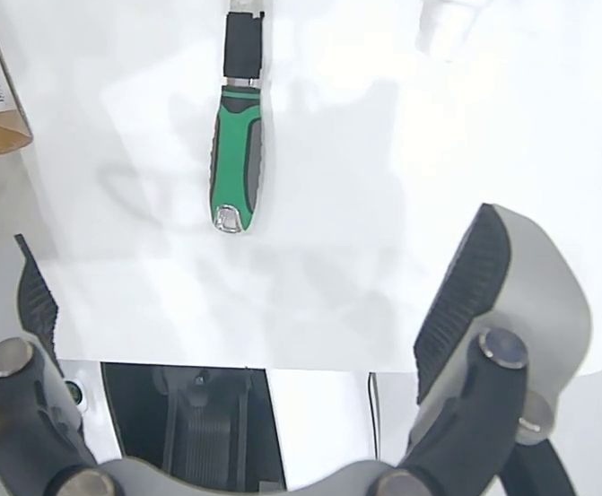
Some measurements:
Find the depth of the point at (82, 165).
Maybe 0.275 m.
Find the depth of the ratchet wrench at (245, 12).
Maybe 0.206 m.
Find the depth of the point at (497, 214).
Maybe 0.103 m.
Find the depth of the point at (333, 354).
Maybe 0.314 m.
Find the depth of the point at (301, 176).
Maybe 0.261 m.
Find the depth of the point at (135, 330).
Maybe 0.324 m.
